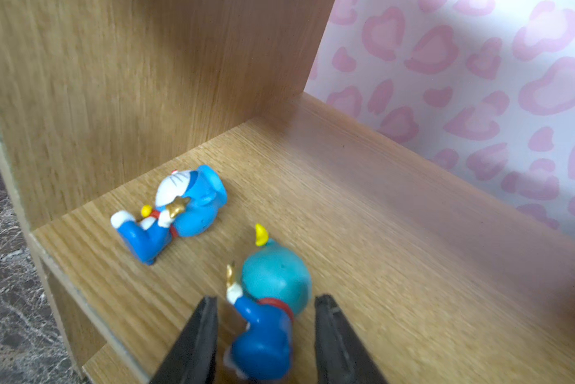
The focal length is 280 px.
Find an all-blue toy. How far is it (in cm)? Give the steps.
Location: (272, 297)
Endpoints: (229, 301), (307, 304)
Size in the image = √((307 - 229)² + (304 - 301)²) = 78 px
Physical size ≈ 2.9 cm
Distance from the camera = focal length × physical size / size in the image = 280 × 2.9 / 78 = 10.4 cm
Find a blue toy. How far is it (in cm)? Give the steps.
Location: (192, 192)
Endpoints: (157, 189), (191, 236)
Size in the image = √((191 - 157)² + (236 - 189)²) = 58 px
Physical size ≈ 2.4 cm
Distance from the camera = focal length × physical size / size in the image = 280 × 2.4 / 58 = 11.6 cm
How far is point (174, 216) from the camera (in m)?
0.11
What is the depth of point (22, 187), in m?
0.10
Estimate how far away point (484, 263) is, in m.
0.18
